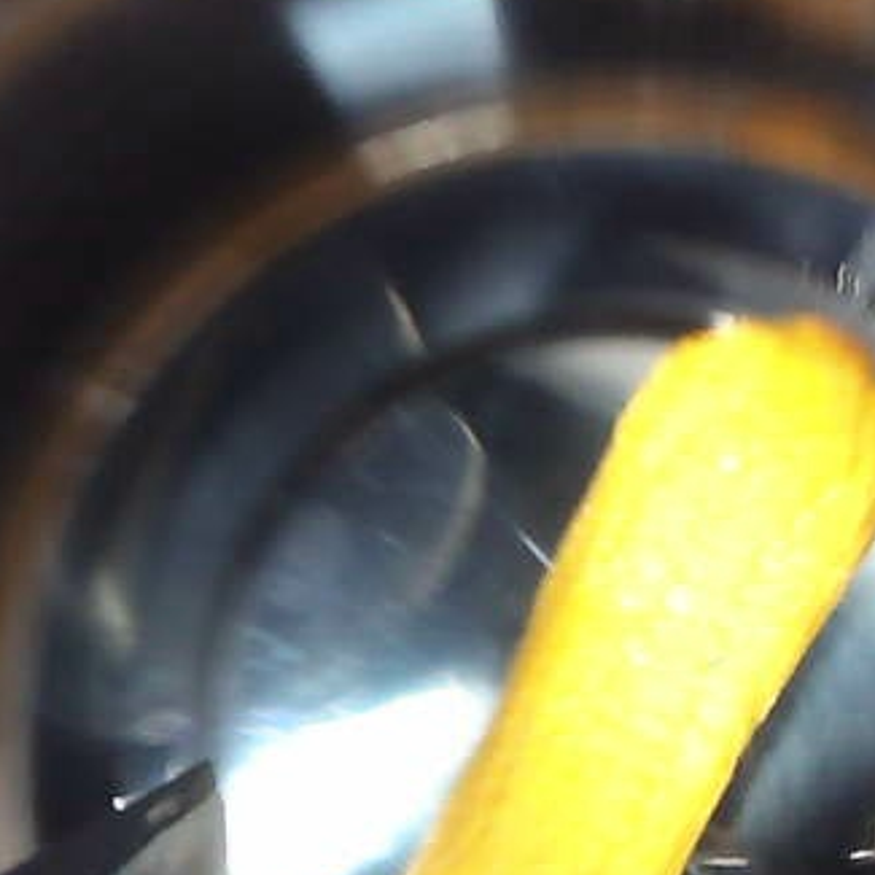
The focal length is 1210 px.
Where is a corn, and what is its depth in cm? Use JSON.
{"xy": [617, 755], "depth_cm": 14.6}
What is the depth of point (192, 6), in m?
0.153
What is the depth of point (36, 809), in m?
0.186
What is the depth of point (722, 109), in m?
0.174
